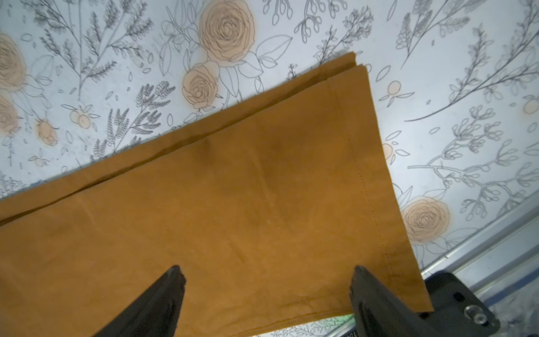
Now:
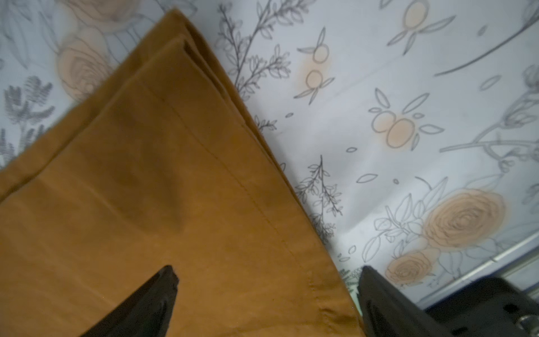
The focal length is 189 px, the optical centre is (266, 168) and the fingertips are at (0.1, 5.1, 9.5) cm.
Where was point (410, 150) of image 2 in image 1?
[389, 164]
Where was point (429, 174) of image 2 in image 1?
[401, 182]
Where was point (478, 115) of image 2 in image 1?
[429, 148]
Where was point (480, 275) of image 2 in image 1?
[437, 269]
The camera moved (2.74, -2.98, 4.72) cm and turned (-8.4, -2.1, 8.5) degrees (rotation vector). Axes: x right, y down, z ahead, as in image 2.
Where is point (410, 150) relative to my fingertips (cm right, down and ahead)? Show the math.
Same point in image 1: (389, 164)
Lens distortion: small
With the camera's turn undone = (389, 164) rotated by (8.4, 2.1, -8.5) degrees = (398, 116)
Parallax in y = 116 - 150 = -34 px
Pixels from centre = 116 - 168 = -52 px
Depth = (focal length * move down - pixels from centre * move ahead) / parallax = (189 * (-2.98) - (-52) * 4.72) / (-34) = (-563.22 - (-245.44)) / (-34) = -317.78 / (-34) = 9.3 cm
Right of the camera = (x - centre x) * depth / focal length = (410 - 266) * 9.3 / 189 = 7.1 cm
Down from the camera = (y - centre y) * depth / focal length = (150 - 168) * 9.3 / 189 = -0.9 cm
From the fingertips = (right, down, depth) - fingertips = (7.1, -0.9, 9.3) - (0.1, 5.1, 9.5) = (7.0, -6.0, -0.2) cm
Would the fingertips close on that exact spot? no
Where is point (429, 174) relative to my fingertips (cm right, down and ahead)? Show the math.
Same point in image 1: (401, 182)
Lens distortion: small
With the camera's turn undone = (401, 182) rotated by (8.4, 2.1, -8.5) degrees = (411, 133)
Parallax in y = 133 - 174 = -41 px
Pixels from centre = 133 - 168 = -35 px
Depth = (focal length * move down - pixels from centre * move ahead) / parallax = (189 * (-2.98) - (-35) * 4.72) / (-41) = (-563.22 - (-165.2)) / (-41) = -398.02 / (-41) = 9.7 cm
Right of the camera = (x - centre x) * depth / focal length = (429 - 266) * 9.7 / 189 = 8.4 cm
Down from the camera = (y - centre y) * depth / focal length = (174 - 168) * 9.7 / 189 = 0.3 cm
From the fingertips = (right, down, depth) - fingertips = (8.4, 0.3, 9.7) - (0.1, 5.1, 9.5) = (8.3, -4.8, 0.2) cm
Would the fingertips close on that exact spot? no
